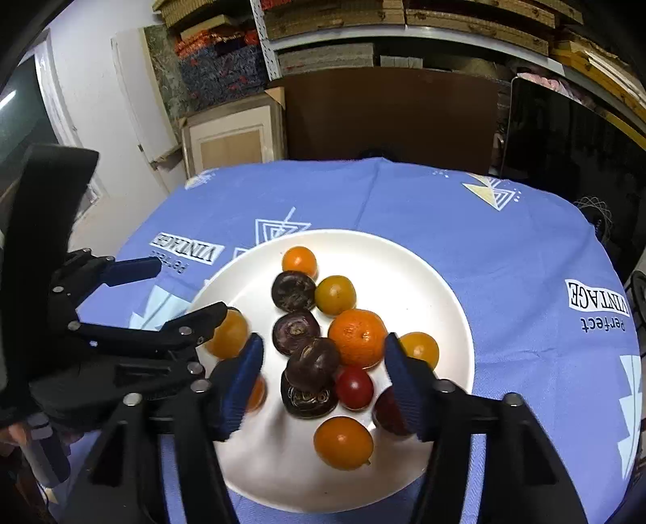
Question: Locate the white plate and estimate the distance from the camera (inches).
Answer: (424, 274), 8.3 inches

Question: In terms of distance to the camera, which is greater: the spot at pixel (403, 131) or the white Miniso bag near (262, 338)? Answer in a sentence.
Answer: I don't see any white Miniso bag in this image.

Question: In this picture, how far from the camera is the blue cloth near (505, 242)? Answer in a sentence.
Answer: The camera is 9.8 inches from the blue cloth near (505, 242).

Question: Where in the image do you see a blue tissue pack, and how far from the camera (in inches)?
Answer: I can't find the blue tissue pack in this picture.

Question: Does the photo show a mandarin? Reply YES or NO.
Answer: YES

